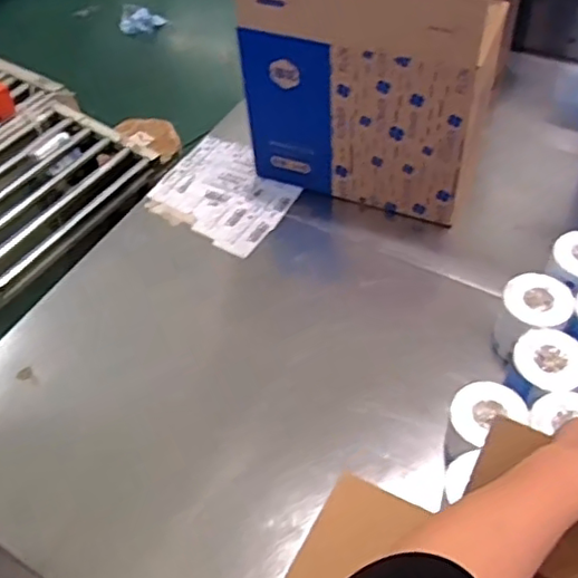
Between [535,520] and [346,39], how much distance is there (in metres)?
0.822

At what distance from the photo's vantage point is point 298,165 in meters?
1.293

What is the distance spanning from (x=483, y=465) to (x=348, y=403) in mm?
542

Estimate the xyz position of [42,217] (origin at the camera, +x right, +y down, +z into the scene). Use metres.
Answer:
(-0.709, -0.207, 1.912)

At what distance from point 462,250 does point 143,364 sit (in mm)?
629

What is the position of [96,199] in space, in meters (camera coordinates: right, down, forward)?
(-0.563, -0.263, 1.943)

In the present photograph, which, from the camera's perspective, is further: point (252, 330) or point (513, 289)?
point (252, 330)

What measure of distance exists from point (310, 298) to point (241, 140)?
46.9 cm

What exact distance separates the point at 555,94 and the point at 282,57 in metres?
0.895

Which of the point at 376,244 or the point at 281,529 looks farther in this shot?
the point at 376,244

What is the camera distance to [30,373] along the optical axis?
1.091m

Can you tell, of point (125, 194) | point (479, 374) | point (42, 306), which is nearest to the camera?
point (479, 374)

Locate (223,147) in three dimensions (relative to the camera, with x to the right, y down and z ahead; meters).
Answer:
(-0.140, -0.304, 1.430)

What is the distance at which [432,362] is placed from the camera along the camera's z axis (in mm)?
1059

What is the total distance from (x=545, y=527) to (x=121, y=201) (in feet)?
5.466

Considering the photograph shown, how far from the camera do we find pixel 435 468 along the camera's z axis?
0.957 m

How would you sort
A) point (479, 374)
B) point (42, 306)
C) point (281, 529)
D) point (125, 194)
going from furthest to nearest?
point (125, 194), point (42, 306), point (479, 374), point (281, 529)

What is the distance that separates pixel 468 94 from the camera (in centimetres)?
103.1

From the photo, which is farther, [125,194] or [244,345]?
[125,194]

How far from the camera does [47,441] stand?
107.3 centimetres

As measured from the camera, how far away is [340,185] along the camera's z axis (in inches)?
50.42

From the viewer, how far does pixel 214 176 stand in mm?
1374

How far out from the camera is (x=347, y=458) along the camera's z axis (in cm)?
100.5
